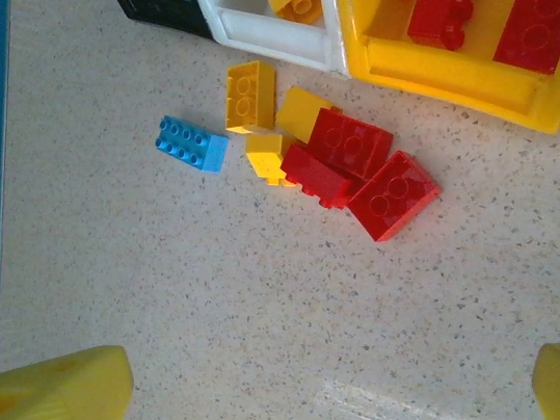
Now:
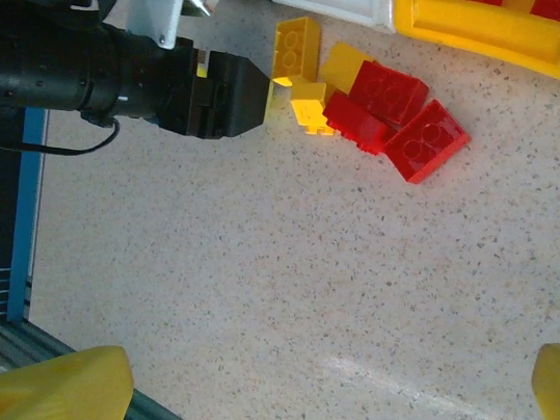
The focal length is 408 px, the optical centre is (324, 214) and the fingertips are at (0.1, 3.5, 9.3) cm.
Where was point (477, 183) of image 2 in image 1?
[452, 238]
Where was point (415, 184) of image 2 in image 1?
[385, 241]
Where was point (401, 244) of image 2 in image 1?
[376, 305]
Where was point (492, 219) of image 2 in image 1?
[472, 278]
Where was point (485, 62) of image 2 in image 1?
[452, 106]
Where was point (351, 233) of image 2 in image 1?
[323, 292]
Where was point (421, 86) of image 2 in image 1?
[384, 136]
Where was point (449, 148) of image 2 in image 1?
[420, 201]
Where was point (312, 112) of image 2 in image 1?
[270, 165]
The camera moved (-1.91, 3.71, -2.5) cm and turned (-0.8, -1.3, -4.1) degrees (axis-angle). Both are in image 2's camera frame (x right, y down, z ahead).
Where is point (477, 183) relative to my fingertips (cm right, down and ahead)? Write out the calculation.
Match in image 1: (452, 238)
Lens distortion: small
Corrected for the turn = (452, 238) rotated by (0.8, 1.3, 4.1) degrees = (460, 242)
Parallax in y = 242 - 183 = 59 px
Pixels from centre = 242 - 214 = 28 px
Depth = (focal length × move down - pixels from centre × move ahead) / parallax = (408 × 3.71 - 28 × (-2.5)) / 59 = (1513.68 - (-70)) / 59 = 1583.68 / 59 = 26.8 cm
Right of the camera = (x - centre x) × depth / focal length = (477 - 324) × 26.8 / 408 = 10.1 cm
Down from the camera = (y - centre y) × depth / focal length = (183 - 214) × 26.8 / 408 = -2.0 cm
Offset = (right, down, depth) - fingertips = (10.1, -2.0, 26.8) - (0.1, 3.5, 9.3) = (10.0, -5.5, 17.5) cm
Would the fingertips close on that exact spot? no
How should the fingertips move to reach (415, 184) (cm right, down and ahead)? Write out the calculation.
Match in image 1: (385, 241)
Lens distortion: small
Corrected for the turn = (385, 241) rotated by (0.8, 1.3, 4.1) degrees = (393, 240)
Parallax in y = 240 - 184 = 56 px
Pixels from centre = 240 - 214 = 26 px
Depth = (focal length × move down - pixels from centre × move ahead) / parallax = (408 × 3.71 - 26 × (-2.5)) / 56 = (1513.68 - (-65)) / 56 = 1578.68 / 56 = 28.2 cm
Right of the camera = (x - centre x) × depth / focal length = (415 - 324) × 28.2 / 408 = 6.3 cm
Down from the camera = (y - centre y) × depth / focal length = (184 - 214) × 28.2 / 408 = -2.1 cm
Offset = (right, down, depth) - fingertips = (6.3, -2.1, 28.2) - (0.1, 3.5, 9.3) = (6.2, -5.6, 18.9) cm
Would the fingertips close on that exact spot? no
